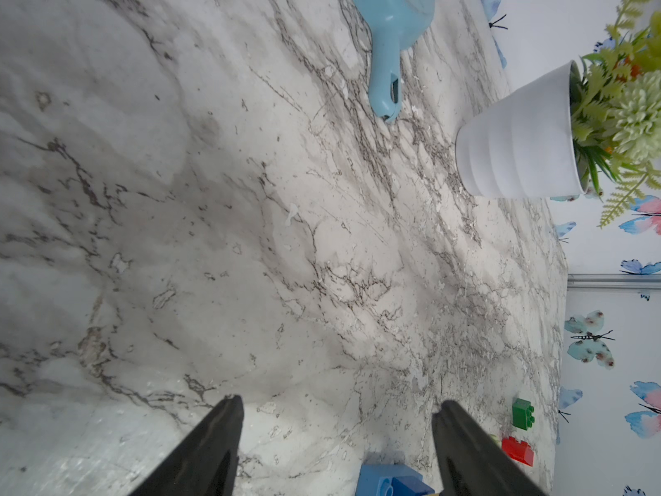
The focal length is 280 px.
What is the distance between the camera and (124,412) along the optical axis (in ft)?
0.413

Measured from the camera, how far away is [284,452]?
175 millimetres

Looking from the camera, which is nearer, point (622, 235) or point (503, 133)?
point (503, 133)

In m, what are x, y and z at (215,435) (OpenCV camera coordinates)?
(-0.032, 0.048, 0.076)

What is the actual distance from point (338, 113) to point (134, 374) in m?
0.206

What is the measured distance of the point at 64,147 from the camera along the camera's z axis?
11.9 cm

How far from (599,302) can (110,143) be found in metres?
1.084

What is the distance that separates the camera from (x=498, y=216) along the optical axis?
1.443 feet

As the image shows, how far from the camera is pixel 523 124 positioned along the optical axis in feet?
0.926

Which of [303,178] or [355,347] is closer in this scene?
[303,178]

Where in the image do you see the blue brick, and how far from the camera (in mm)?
(387, 479), 206 mm

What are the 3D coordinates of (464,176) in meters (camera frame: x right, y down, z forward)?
(0.170, -0.085, 0.350)

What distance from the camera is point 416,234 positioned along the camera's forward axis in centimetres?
28.5

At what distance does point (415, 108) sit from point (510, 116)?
0.101 metres

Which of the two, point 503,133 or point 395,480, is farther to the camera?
point 503,133

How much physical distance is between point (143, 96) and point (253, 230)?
0.081 metres

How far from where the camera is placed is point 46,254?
4.47 inches

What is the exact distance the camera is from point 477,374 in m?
0.357
